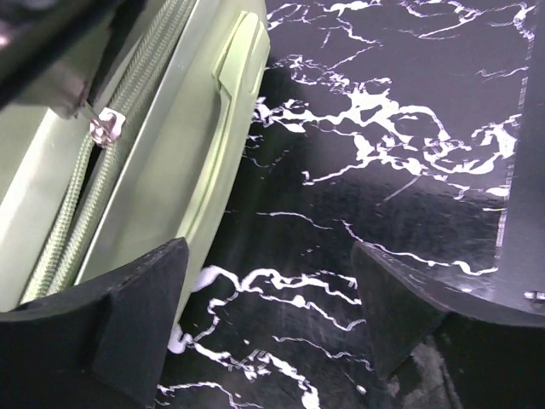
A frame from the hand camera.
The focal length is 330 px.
* **the point at x=392, y=140 to the point at x=140, y=349 depth separation:** 0.121 m
* **depth separation the point at x=421, y=319 to the point at x=421, y=193:** 0.121 m
* **the point at x=453, y=216 depth (from camera):** 0.195 m
* **depth at the point at x=398, y=152:** 0.217 m
* **the point at x=323, y=215 depth from viewpoint:** 0.222 m
* **the point at x=140, y=349 to the point at x=421, y=193 dist:** 0.176 m
* **3D distance between the point at x=453, y=216 and the point at x=421, y=319:** 0.133 m
* **straight-line distance the point at x=392, y=140 to the point at x=398, y=152:** 0.011 m
